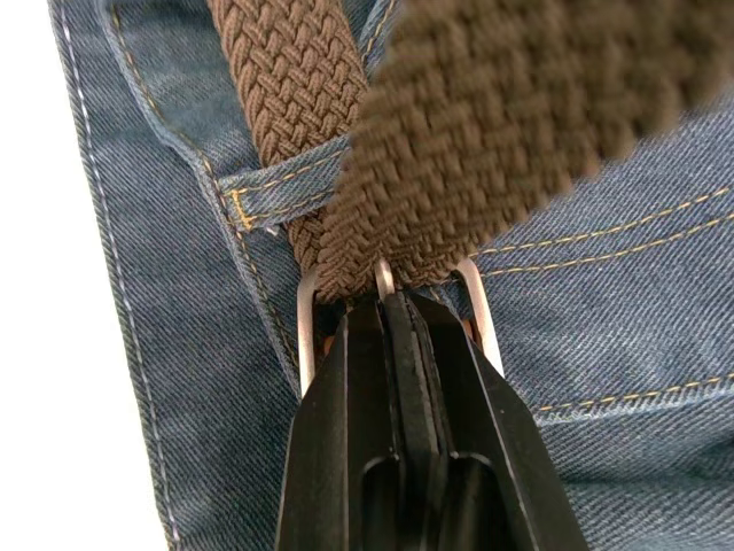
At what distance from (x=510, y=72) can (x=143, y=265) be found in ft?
0.308

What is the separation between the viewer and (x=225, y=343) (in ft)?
0.342

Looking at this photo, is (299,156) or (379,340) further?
(299,156)

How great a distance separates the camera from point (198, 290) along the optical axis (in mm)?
108

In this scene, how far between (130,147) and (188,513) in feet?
0.306

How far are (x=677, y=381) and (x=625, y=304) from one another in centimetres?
1.9

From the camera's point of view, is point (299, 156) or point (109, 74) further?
point (109, 74)

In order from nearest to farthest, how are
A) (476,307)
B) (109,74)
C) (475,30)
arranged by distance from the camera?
(475,30) → (476,307) → (109,74)

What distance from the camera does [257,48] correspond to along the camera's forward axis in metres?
0.100

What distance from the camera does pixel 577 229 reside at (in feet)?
0.354

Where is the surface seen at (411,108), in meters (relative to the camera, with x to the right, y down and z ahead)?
(0.007, -0.025, 0.069)

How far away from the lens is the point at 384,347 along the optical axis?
0.069m

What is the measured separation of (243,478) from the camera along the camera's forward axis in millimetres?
94

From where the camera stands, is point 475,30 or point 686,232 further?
point 686,232

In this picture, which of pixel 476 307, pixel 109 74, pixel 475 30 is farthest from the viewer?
pixel 109 74

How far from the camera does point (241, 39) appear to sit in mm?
100

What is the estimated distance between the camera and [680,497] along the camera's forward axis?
3.50 inches

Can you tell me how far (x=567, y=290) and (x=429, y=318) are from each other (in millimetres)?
48

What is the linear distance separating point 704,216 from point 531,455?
0.276 feet

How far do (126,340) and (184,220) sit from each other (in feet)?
0.105

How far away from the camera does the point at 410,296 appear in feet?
0.257

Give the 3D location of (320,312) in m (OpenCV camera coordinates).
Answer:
(-0.010, 0.009, 0.097)

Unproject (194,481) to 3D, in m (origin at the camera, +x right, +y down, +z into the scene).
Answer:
(-0.037, 0.044, 0.095)
